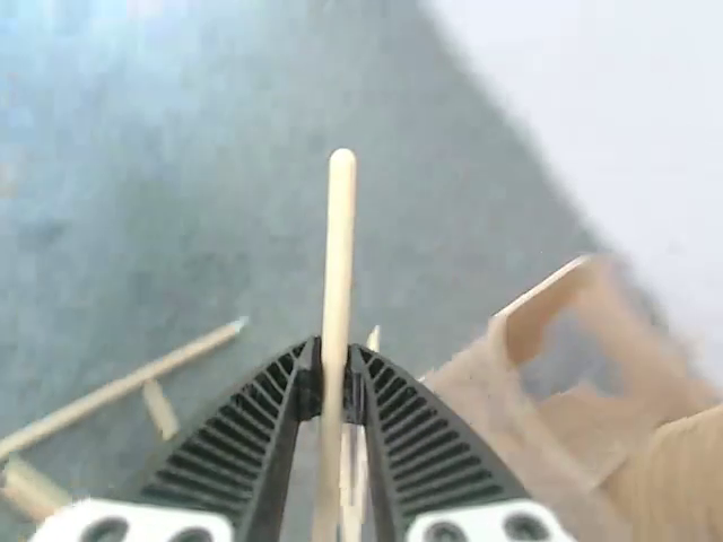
- Taking depth into account, what's the distance between the basket near (589, 372) and the surface at (84, 219)? Report lengths in cm. A rough figure will do. Just the number.
= 37
- Could you check which is nearer to the camera, the basket near (589, 372) or the surface at (84, 219)?
= surface at (84, 219)
- How much further away from here is the surface at (499, 164) than the chopstick near (337, 248)? Report lengths in cm. A rough figure will do. Just the number.
= 33
- Depth reading at the surface at (476, 192)? Report lengths in cm. A rough figure will do. Just the number.
= 43
- What's the length of the vector from the chopstick near (337, 248) to the surface at (18, 332)? Report lengths in cm. A rough figure will do. Just the number.
= 25
